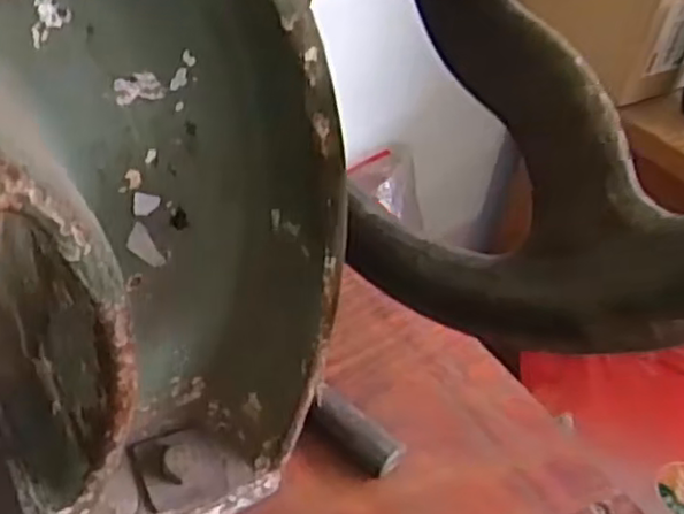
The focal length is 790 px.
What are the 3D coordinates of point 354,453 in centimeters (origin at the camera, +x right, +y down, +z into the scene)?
(0.6, 10.7, 44.6)

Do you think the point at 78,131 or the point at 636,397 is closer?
the point at 78,131

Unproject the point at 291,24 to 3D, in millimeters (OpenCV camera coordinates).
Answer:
(-17, -79, 265)

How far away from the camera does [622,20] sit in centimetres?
76.0

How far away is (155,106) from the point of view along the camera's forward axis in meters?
0.298

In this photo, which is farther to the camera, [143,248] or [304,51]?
[143,248]

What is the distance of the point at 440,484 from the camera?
0.458m

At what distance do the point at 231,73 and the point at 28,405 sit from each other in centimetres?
17.9

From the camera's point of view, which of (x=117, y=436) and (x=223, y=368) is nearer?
(x=117, y=436)

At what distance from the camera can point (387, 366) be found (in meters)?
0.503

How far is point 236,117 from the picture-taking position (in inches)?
12.84

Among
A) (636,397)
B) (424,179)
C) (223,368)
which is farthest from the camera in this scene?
(424,179)

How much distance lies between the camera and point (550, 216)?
29.7cm

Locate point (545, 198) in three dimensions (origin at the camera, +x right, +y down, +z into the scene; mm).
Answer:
(72, -22, 297)

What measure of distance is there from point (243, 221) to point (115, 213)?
0.068 metres

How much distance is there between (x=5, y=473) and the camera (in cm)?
32.5

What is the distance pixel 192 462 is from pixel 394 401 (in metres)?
0.138

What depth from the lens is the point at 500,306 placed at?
32.6 cm

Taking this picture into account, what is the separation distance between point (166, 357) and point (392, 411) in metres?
0.149

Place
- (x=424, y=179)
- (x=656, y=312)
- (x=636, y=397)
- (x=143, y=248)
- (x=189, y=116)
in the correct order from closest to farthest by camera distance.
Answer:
(x=656, y=312) < (x=189, y=116) < (x=143, y=248) < (x=636, y=397) < (x=424, y=179)

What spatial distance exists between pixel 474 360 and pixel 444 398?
38mm

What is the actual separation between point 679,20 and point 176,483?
0.616m

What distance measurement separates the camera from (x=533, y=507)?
459mm
